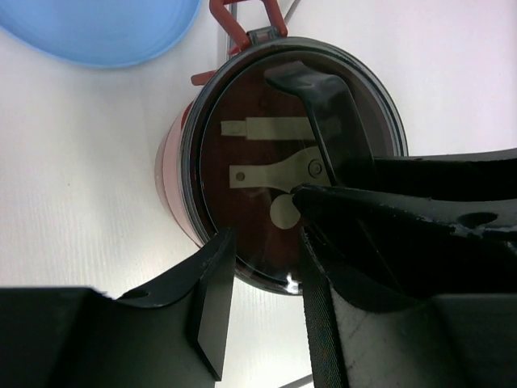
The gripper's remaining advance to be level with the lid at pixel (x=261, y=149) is 4.7 centimetres.
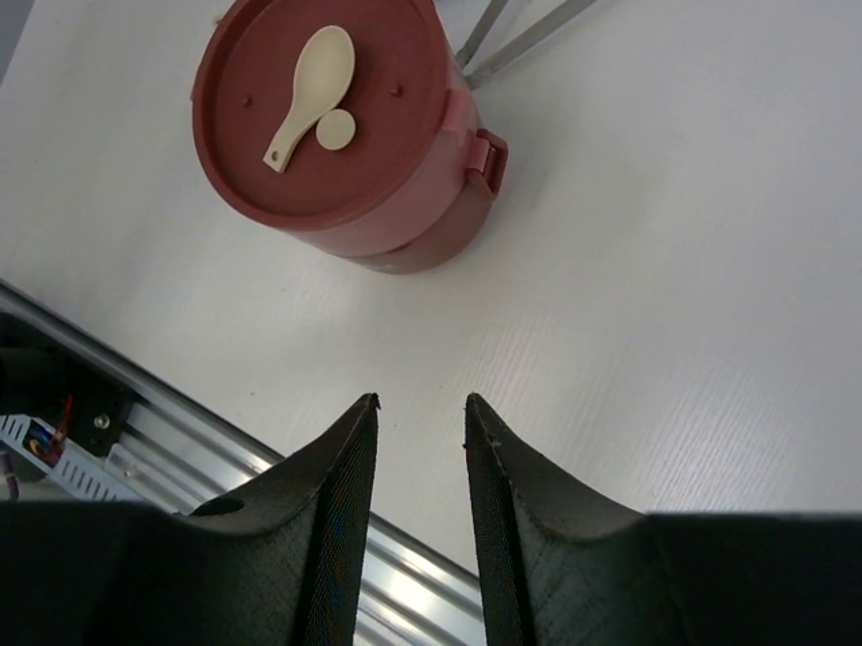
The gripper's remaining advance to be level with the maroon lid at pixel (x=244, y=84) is 20.9 centimetres.
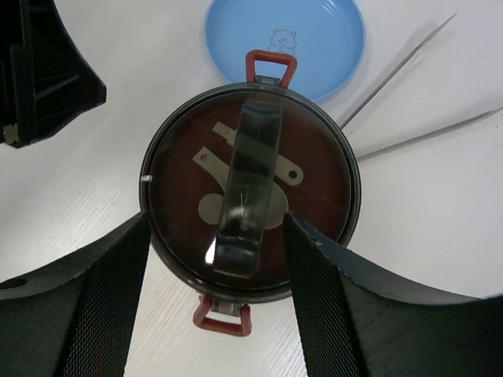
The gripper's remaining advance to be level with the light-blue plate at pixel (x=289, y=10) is 37.1 centimetres.
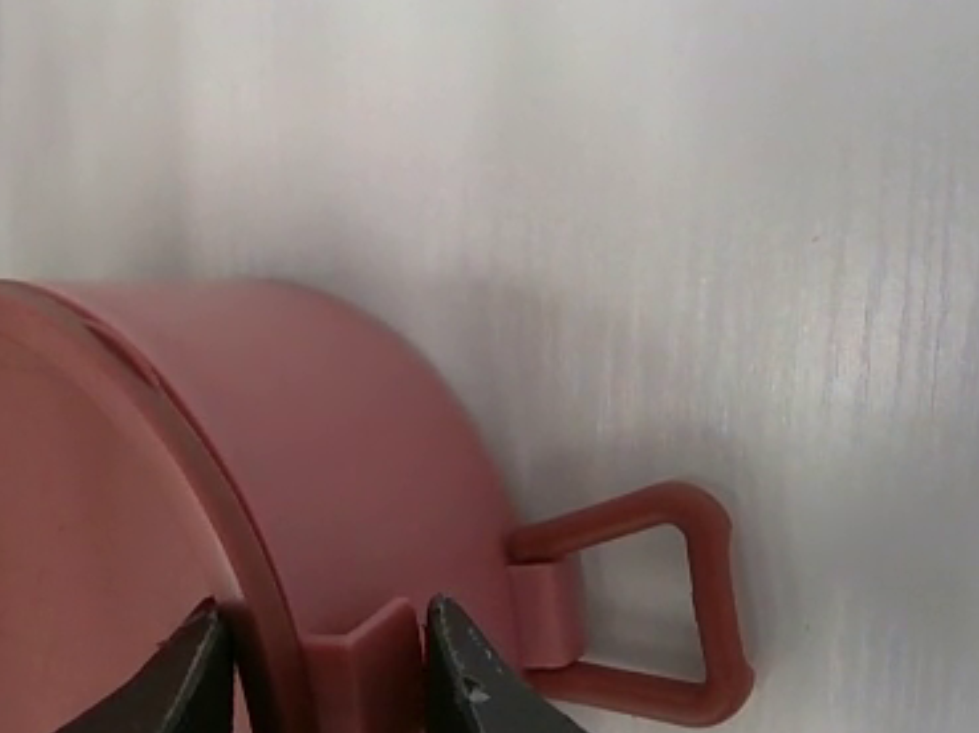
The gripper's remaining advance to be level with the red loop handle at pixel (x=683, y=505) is 2.0 centimetres.
